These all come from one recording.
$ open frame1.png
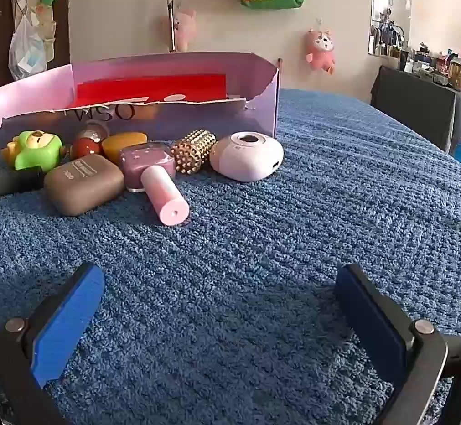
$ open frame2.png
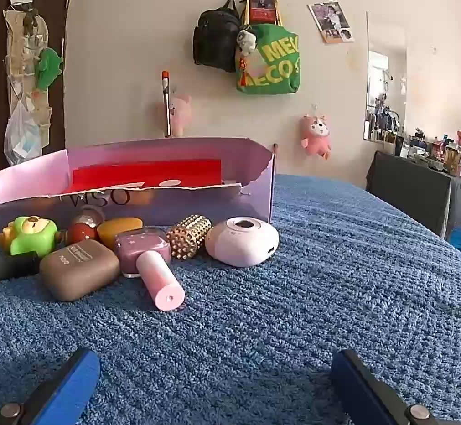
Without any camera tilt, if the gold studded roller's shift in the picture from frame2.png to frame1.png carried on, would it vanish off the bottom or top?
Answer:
top
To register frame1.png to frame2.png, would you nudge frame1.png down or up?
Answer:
down
